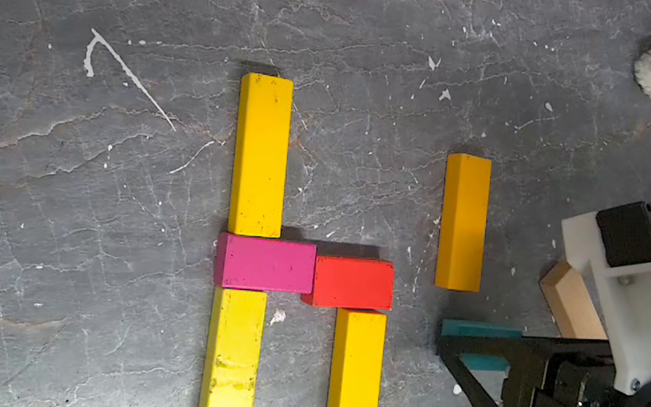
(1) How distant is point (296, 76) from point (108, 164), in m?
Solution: Around 0.132 metres
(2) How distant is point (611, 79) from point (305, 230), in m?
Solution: Around 0.331 metres
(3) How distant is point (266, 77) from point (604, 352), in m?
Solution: Around 0.235 metres
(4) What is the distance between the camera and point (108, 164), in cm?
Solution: Around 25.3 centimetres
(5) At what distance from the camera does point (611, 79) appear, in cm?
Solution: Around 48.7 centimetres
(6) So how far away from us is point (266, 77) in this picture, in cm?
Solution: Around 28.8 centimetres
